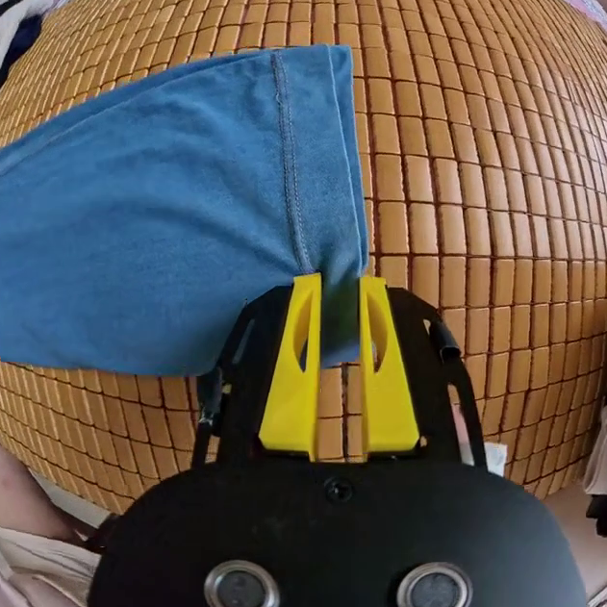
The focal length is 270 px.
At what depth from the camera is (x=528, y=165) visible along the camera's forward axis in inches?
6.15

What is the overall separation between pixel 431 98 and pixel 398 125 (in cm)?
4.3

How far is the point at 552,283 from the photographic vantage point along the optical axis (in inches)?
6.36

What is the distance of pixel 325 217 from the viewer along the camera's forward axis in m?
0.151

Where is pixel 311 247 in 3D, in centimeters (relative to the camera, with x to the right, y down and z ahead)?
(0.4, -3.2, 15.2)

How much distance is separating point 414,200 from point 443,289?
2.55 inches

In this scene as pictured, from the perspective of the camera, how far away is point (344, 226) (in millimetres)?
149

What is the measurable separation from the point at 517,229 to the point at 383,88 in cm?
15.4

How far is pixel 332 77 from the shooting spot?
0.149 meters

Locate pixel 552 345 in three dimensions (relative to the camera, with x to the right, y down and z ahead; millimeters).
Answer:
(208, 41, 164)

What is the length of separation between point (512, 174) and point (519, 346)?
0.463 ft

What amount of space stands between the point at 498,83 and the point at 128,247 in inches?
13.49

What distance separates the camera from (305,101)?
5.92 inches

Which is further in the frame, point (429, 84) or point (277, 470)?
point (429, 84)

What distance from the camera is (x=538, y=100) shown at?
0.148m

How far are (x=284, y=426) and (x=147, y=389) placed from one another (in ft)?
0.557

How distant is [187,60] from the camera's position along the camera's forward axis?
0.170 meters

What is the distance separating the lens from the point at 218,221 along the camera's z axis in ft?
0.508

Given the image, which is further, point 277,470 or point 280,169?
point 280,169

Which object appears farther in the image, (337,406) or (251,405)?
(337,406)

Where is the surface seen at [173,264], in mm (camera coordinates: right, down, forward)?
(-83, -24, 162)
